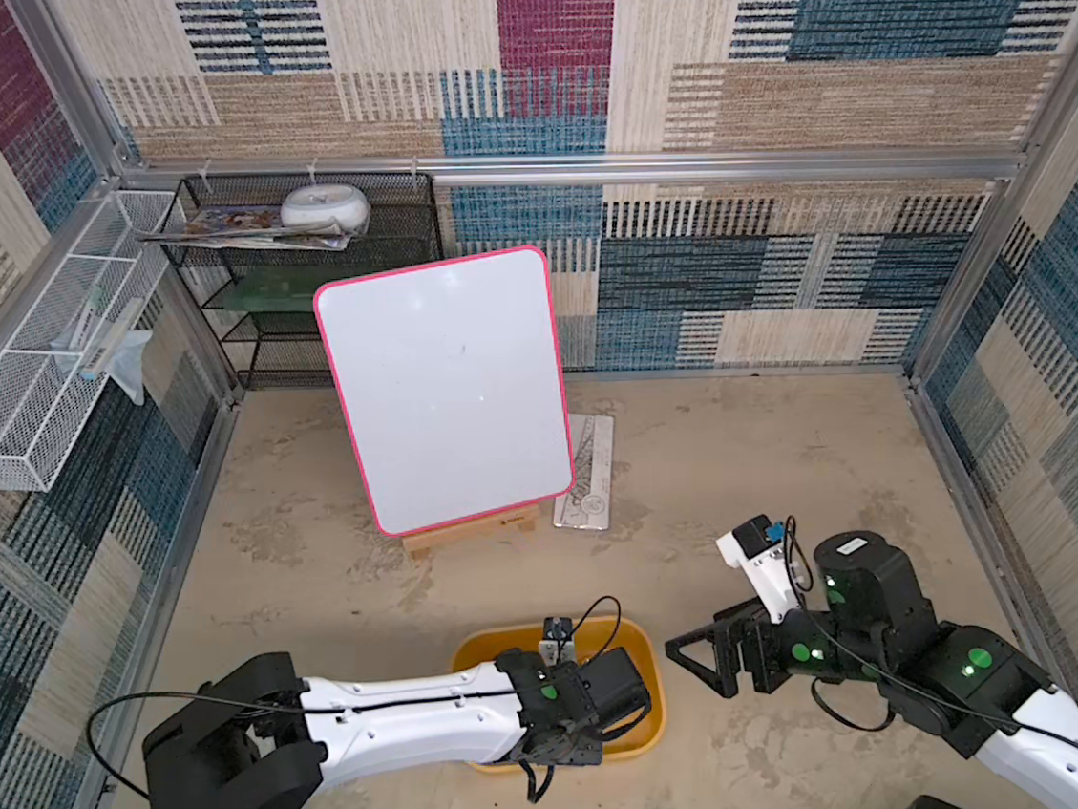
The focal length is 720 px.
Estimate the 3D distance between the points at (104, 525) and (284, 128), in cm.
55.7
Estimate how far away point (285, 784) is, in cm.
42.3
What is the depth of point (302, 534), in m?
1.041
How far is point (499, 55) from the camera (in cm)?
85.9
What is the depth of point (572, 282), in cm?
112.9
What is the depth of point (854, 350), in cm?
123.9
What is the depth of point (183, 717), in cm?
46.7
